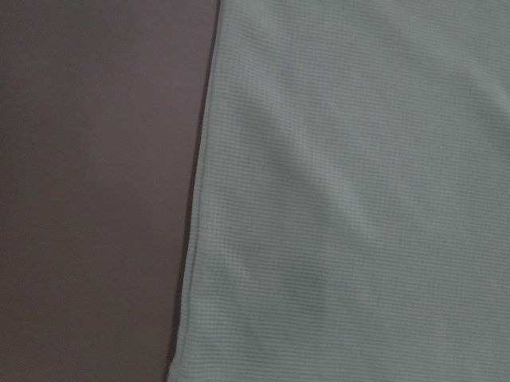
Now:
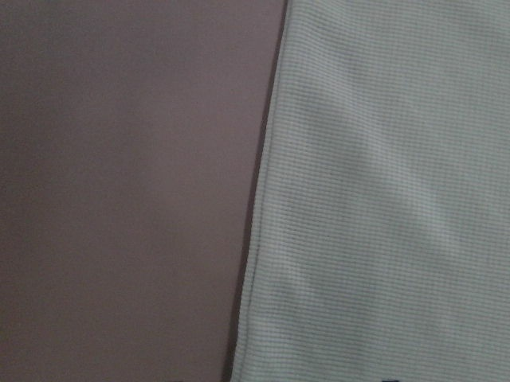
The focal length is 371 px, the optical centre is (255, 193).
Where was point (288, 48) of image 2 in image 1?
[221, 55]
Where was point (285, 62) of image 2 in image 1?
[218, 68]
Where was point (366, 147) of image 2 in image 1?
[292, 145]
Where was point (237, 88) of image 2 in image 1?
[174, 92]
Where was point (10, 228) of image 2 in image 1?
out of view
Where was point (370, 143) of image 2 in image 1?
[295, 141]
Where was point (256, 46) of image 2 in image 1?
[192, 53]
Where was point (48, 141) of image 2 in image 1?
out of view
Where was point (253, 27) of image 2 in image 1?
[188, 35]
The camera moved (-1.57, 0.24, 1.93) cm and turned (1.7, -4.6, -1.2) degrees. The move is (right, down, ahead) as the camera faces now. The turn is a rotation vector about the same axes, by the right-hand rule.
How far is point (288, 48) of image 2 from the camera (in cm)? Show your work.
Same point in image 1: (221, 55)
Lens distortion: small
With the camera's turn undone = (221, 55) rotated by (-1.7, 4.6, 1.2) degrees = (254, 68)
Shift in x = 254 - 288 = -34 px
Pixels from centre = 254 - 255 = -1 px
Depth = (focal length · move right - pixels from centre · move ahead) / shift = (371 · (-1.57) - (-1) · 1.93) / (-34) = (-582.47 - (-1.93)) / (-34) = -580.54 / (-34) = 17.1 cm
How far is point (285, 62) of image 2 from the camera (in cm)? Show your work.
Same point in image 1: (218, 68)
Lens distortion: small
With the camera's turn undone = (218, 68) rotated by (-1.7, 4.6, 1.2) degrees = (251, 80)
Shift in x = 251 - 285 = -34 px
Pixels from centre = 251 - 255 = -4 px
Depth = (focal length · move right - pixels from centre · move ahead) / shift = (371 · (-1.57) - (-4) · 1.93) / (-34) = (-582.47 - (-7.72)) / (-34) = -574.75 / (-34) = 16.9 cm
